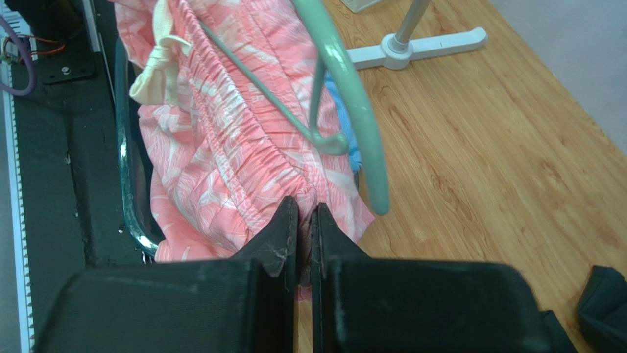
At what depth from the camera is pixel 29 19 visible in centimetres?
42.7

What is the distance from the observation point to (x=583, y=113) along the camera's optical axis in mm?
559

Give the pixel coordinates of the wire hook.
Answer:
(315, 108)

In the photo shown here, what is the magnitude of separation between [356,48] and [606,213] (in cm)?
47.1

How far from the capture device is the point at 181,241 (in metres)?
0.288

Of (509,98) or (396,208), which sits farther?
(509,98)

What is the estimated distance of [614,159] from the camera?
52.3cm

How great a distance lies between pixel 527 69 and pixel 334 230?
667mm

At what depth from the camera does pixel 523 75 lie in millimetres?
581

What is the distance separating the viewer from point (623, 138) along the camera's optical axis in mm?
525

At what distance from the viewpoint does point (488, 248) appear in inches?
16.92

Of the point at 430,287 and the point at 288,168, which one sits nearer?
the point at 430,287

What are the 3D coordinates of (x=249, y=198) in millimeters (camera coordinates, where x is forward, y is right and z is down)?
(154, -29, 11)

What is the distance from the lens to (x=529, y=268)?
0.424 metres

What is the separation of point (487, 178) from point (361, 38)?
1.053 ft

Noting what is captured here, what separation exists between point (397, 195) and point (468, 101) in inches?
9.17

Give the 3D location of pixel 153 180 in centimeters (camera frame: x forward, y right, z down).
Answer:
(33.9, -16.9, 0.5)

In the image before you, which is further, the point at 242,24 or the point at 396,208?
the point at 396,208
